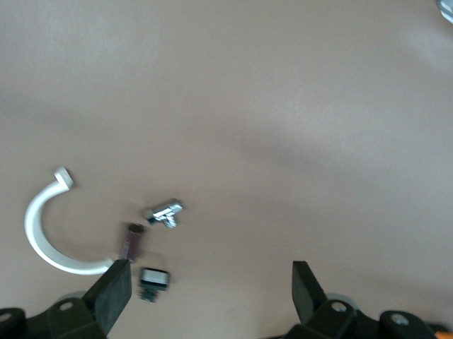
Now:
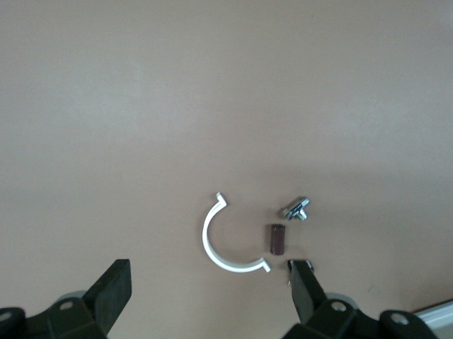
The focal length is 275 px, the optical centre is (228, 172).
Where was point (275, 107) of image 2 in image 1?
[168, 77]
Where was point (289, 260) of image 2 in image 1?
[142, 268]
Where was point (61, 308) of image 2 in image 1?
on the gripper
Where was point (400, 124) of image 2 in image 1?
[314, 145]
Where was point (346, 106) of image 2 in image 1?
[259, 104]
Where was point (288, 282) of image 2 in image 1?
[138, 293]
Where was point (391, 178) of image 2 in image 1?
[287, 203]
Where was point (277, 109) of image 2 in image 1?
[169, 79]
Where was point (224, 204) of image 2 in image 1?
[65, 186]
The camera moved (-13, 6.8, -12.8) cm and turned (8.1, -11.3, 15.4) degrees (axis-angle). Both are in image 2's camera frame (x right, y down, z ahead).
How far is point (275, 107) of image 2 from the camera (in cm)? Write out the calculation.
In image 1: (168, 77)
Lens distortion: small
Corrected for the turn = (168, 77) rotated by (-8.1, 11.3, -15.4) degrees = (207, 131)
Parallax in x = 207 - 275 = -68 px
Pixels from centre = 207 - 228 = -21 px
Depth = (focal length × move right - pixels from centre × move ahead) / parallax = (275 × (-13) - (-21) × (-12.8)) / (-68) = (-3575 - 268.8) / (-68) = -3843.8 / (-68) = 56.5 cm
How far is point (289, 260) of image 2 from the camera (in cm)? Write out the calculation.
In image 1: (142, 268)
Lens distortion: small
Corrected for the turn = (142, 268) rotated by (-8.1, 11.3, -15.4) degrees = (229, 323)
Parallax in y = 323 - 260 = 63 px
Pixels from centre = 323 - 172 = 151 px
Depth = (focal length × move down - pixels from centre × move ahead) / parallax = (275 × 6.8 - 151 × (-12.8)) / 63 = (1870 - (-1932.8)) / 63 = 3802.8 / 63 = 60.4 cm
